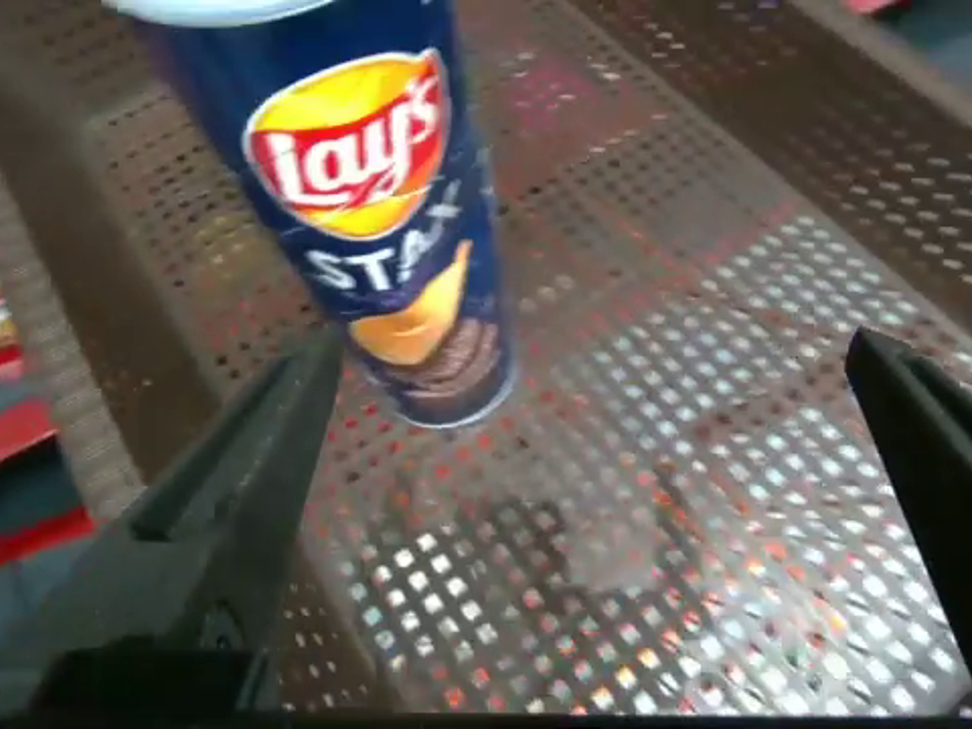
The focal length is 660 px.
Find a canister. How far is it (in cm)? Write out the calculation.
Location: (383, 225)
Endpoints: (270, 225), (464, 86)
Span in the image = √((464 − 270)² + (225 − 86)²) = 239 px
Actual span ≈ 5.9 cm
Distance = focal length × actual span ÷ span in the image = 660 × 5.9 ÷ 239 = 16.3 cm
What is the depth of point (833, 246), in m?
0.31
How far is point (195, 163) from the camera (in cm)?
34.8
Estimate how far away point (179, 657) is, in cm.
6.1
